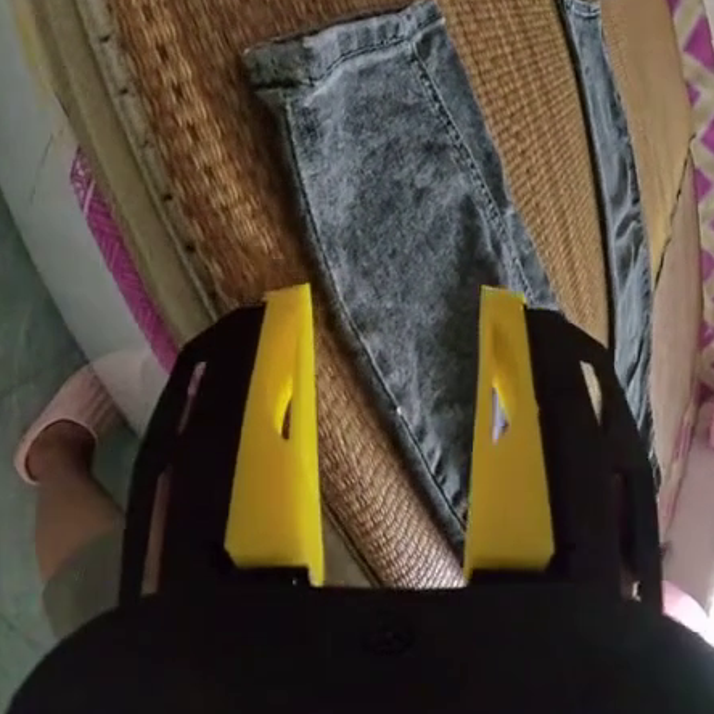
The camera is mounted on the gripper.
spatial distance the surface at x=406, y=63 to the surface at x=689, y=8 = 2342 millimeters.
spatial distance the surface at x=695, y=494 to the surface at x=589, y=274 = 2472 millimeters.
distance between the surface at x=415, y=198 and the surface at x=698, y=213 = 2575 millimeters.
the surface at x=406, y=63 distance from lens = 277 millimeters.
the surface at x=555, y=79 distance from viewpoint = 485 millimeters.
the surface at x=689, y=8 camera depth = 1357 millimeters.
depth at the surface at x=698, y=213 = 1978 millimeters.
